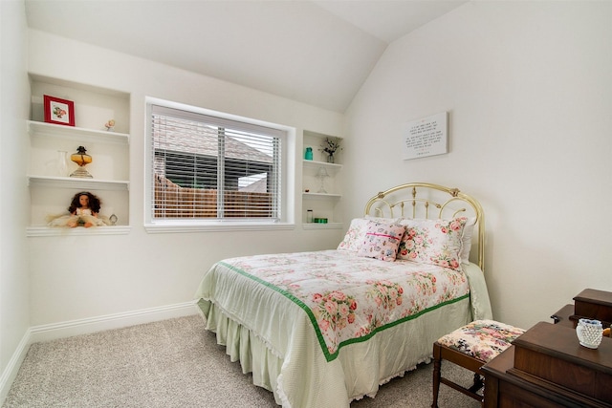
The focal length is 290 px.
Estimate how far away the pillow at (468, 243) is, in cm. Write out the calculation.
Endpoints: (470, 217), (463, 263)
True size: about 39.6 cm
Size in the image = sqrt((470 - 463)^2 + (263 - 217)^2) = 47 px
Distance = focal length * true size / size in the image = 290 * 39.6 / 47 = 244.3 cm
